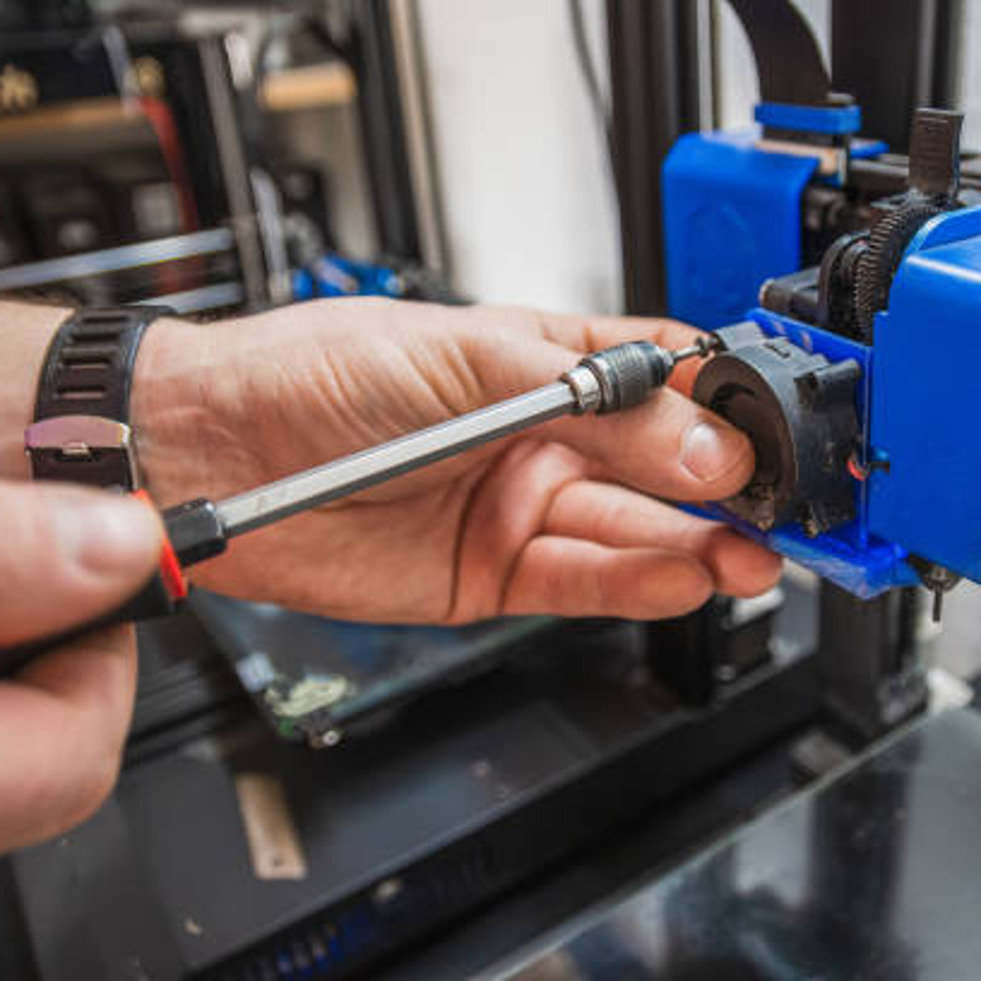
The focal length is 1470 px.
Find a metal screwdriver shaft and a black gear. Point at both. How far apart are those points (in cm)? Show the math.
Metal screwdriver shaft: at (462, 431), depth ~ 32.4 cm
Black gear: at (888, 256), depth ~ 32.9 cm
Offset across the image ~ 10.2 cm
Depth offset = 32.9 - 32.4 = 0.5 cm
Total distance = sqrt(offset across the image**2 + depth offset**2) = sqrt(10.2**2 + 0.5**2) = 10.2 cm
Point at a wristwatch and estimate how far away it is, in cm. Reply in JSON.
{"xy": [90, 400], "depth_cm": 39.0}
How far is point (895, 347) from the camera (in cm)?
31.9
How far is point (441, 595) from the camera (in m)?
0.500
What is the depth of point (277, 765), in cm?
52.9
